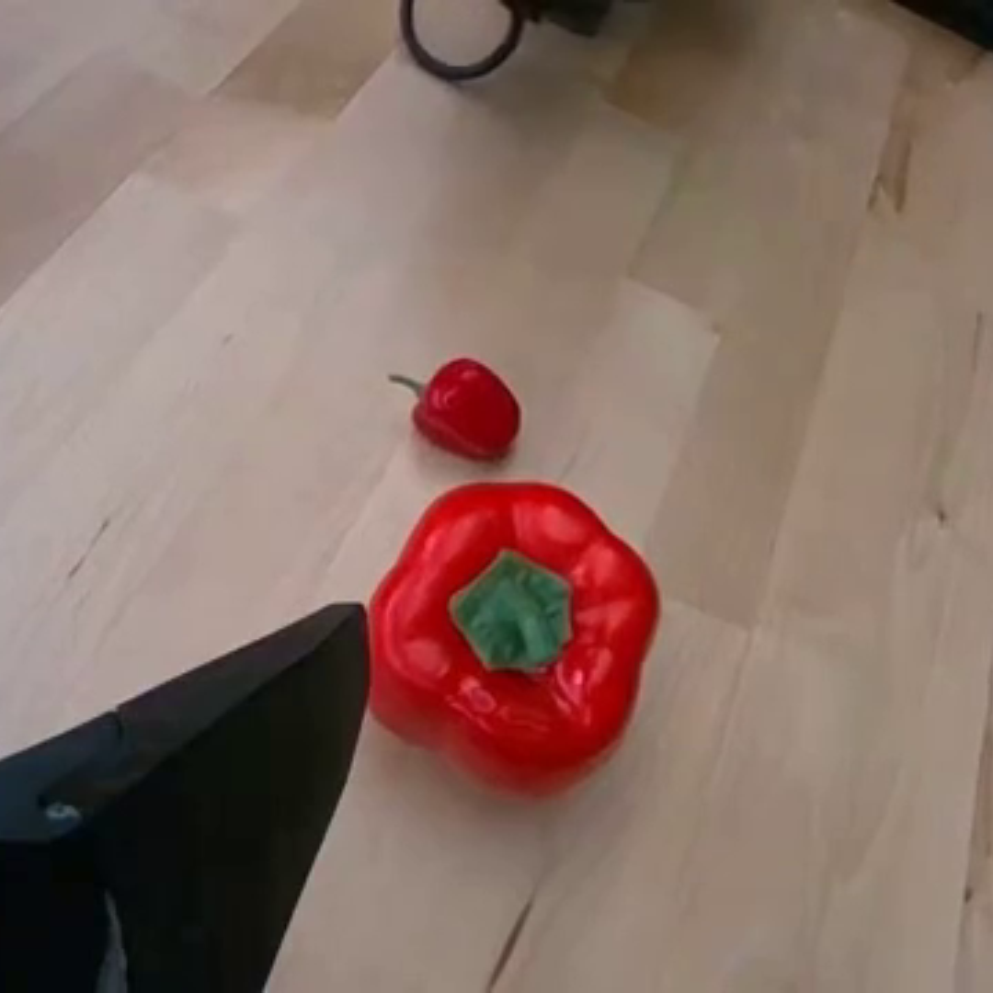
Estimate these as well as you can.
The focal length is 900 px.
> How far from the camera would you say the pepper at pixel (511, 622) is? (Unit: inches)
Approximately 8.4 inches.
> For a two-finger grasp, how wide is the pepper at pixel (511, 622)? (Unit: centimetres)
Best guess: 6.8 centimetres.
